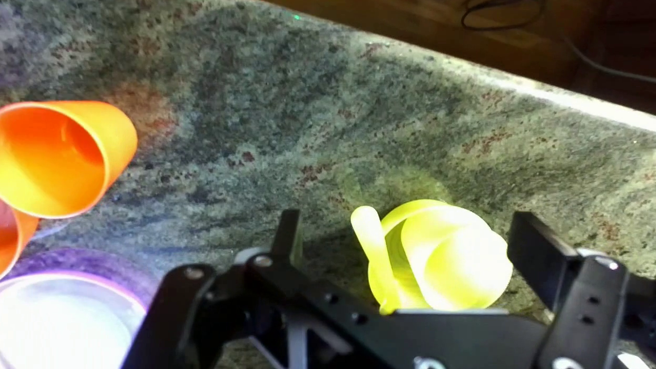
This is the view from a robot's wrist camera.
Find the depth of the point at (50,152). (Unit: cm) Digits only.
30.2
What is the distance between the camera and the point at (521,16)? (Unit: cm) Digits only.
119.1
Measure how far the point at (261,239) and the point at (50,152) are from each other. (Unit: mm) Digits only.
185
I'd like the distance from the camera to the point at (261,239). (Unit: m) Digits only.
0.373
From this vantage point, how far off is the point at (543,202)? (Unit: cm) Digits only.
39.1
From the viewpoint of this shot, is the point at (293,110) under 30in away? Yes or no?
Yes.
